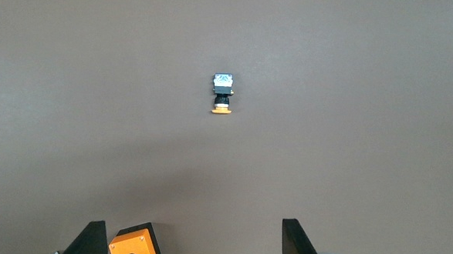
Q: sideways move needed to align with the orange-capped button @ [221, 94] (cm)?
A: 3.0 to the right
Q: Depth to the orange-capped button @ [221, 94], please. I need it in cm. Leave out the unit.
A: 58.3
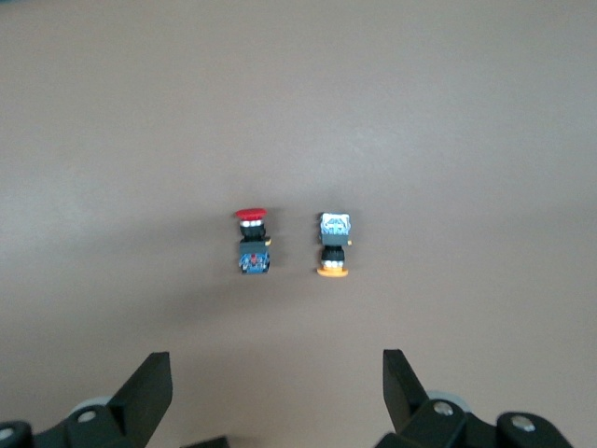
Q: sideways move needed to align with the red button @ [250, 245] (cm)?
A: 4.7 to the left
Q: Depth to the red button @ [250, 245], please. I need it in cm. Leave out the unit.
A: 43.9
